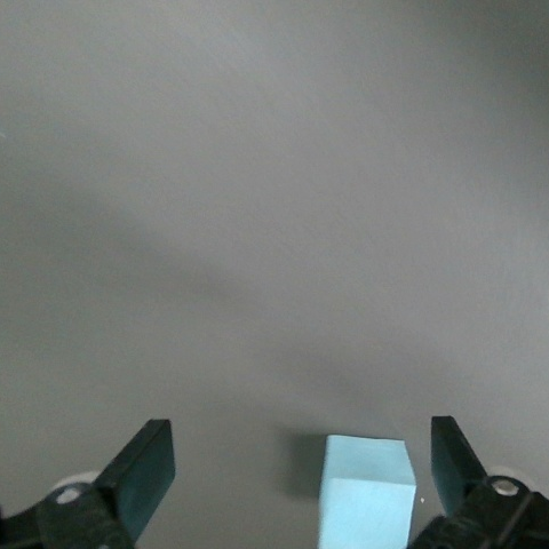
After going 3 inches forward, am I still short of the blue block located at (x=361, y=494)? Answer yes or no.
Yes
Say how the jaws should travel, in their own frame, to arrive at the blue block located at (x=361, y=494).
Right by 3.0 centimetres / down by 8.8 centimetres / forward by 11.6 centimetres
